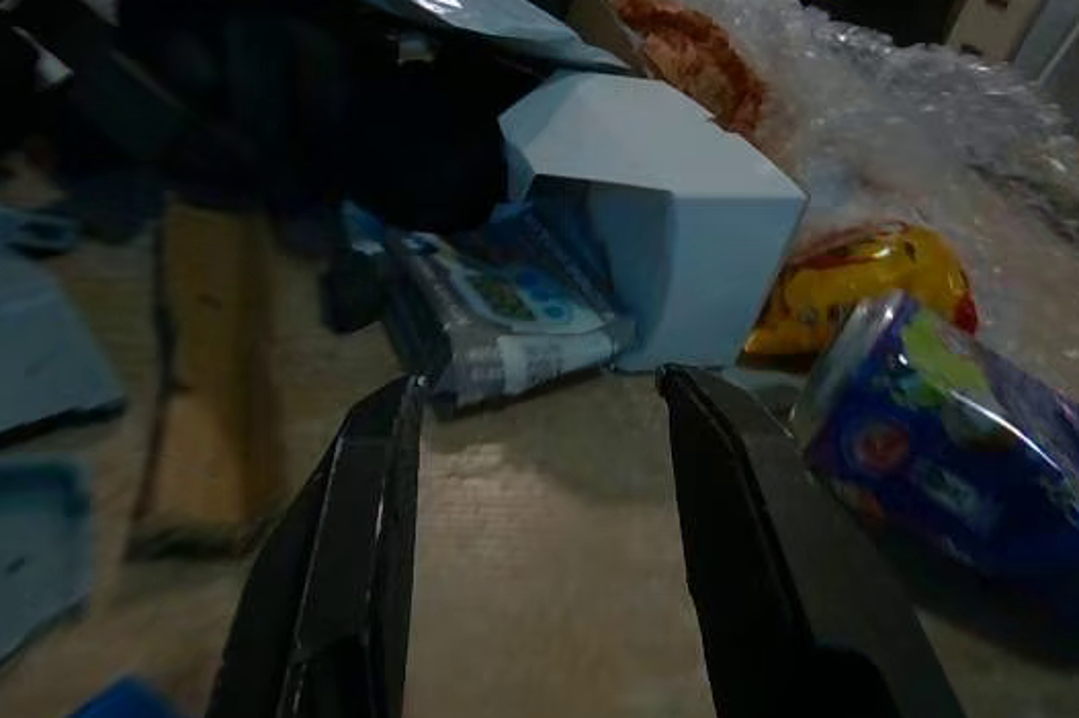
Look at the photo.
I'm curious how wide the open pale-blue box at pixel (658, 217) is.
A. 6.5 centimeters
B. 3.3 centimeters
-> A
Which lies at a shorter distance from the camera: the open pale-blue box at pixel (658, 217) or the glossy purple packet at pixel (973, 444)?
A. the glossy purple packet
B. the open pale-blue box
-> A
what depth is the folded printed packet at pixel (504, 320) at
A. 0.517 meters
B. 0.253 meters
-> B
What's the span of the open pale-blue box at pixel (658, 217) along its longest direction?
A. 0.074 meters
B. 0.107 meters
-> B
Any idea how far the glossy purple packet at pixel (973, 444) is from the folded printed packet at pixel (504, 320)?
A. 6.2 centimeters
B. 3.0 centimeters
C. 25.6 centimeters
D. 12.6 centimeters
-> D
